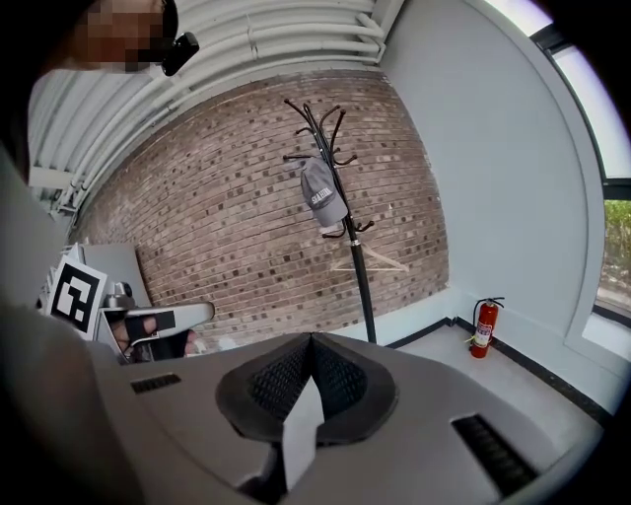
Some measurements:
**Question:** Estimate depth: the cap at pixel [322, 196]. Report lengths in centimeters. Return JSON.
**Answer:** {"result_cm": 53.0}

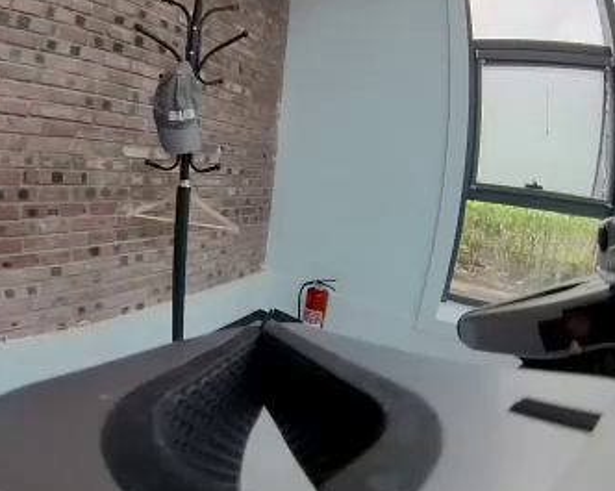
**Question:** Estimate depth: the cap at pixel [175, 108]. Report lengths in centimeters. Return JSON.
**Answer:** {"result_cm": 67.7}

